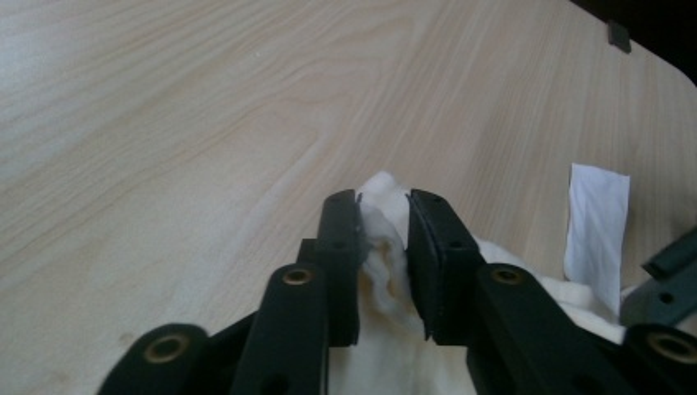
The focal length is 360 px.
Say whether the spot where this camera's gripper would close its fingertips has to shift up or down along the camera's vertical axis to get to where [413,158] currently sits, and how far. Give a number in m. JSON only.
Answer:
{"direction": "up", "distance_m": 0.024}

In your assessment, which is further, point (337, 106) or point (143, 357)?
point (337, 106)

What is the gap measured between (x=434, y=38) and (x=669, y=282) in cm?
17.7

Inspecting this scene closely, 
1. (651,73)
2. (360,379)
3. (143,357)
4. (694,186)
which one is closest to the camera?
(143,357)

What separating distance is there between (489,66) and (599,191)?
0.327 ft

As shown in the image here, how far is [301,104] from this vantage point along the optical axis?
0.160 meters

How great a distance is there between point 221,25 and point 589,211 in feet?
0.685

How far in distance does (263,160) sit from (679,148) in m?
0.299

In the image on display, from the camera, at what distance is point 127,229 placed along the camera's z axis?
11.0 centimetres

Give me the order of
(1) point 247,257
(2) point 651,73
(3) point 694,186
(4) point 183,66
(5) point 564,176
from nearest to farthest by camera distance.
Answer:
(1) point 247,257 < (4) point 183,66 < (5) point 564,176 < (3) point 694,186 < (2) point 651,73

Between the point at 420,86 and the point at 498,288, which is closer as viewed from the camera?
the point at 498,288

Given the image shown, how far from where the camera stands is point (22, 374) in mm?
86

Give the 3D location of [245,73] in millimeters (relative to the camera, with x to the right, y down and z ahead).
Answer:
(-45, -55, 159)

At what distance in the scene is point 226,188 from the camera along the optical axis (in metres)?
0.127

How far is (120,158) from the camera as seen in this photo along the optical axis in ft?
0.396

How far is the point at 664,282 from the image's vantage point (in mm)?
108

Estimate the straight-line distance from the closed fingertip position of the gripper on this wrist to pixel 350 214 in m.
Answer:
0.025

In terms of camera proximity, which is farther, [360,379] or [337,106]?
[337,106]

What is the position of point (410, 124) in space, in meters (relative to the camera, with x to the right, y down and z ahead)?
(0.031, -0.036, 0.176)

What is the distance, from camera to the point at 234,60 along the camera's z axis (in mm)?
160

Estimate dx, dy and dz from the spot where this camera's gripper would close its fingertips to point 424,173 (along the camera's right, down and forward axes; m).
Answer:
(0.025, -0.017, 0.049)

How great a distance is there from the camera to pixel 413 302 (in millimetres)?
92

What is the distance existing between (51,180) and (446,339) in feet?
0.408

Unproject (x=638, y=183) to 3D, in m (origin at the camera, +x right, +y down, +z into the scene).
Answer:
(0.178, -0.008, 0.215)

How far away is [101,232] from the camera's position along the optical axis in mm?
107

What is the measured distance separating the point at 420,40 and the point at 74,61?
176 millimetres

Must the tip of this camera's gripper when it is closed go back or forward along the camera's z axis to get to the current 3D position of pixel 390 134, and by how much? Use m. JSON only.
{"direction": "forward", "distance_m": 0.055}
